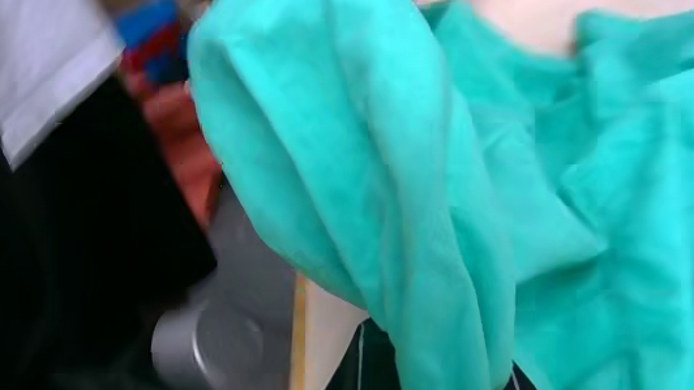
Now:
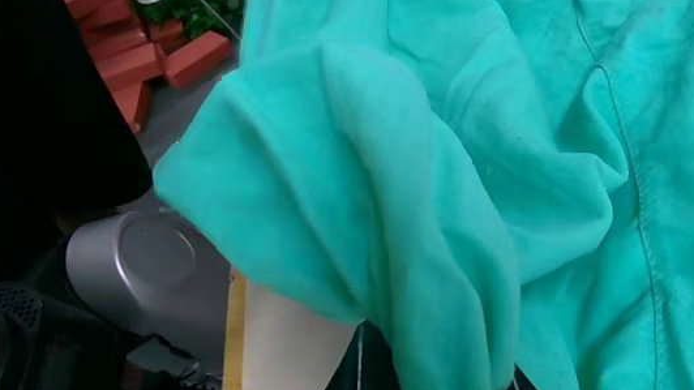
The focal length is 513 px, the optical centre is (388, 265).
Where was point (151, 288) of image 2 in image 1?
[224, 372]
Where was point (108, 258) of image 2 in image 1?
[187, 344]
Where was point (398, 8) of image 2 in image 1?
hidden
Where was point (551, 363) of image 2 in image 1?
out of view
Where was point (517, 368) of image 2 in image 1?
on the gripper
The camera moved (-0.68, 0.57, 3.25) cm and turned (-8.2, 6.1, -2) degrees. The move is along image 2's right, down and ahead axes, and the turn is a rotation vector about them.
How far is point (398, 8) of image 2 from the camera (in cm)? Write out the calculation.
In image 1: hidden, so can't triangulate
Depth ~ 14.9 cm
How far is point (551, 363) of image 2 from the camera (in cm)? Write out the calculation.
In image 1: out of view, so can't triangulate
Depth ~ 10.5 cm
